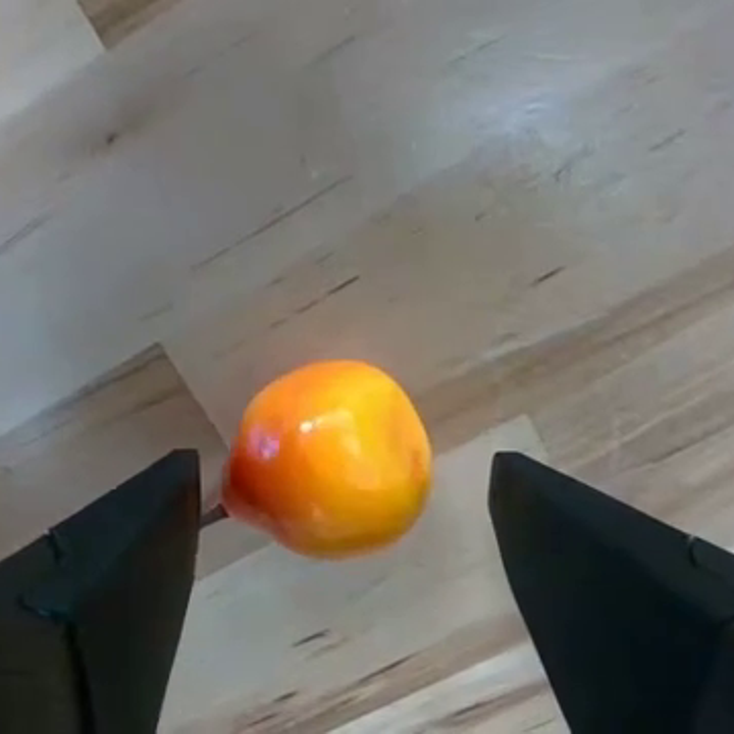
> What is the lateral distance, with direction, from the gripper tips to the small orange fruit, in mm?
Left by 3 mm.
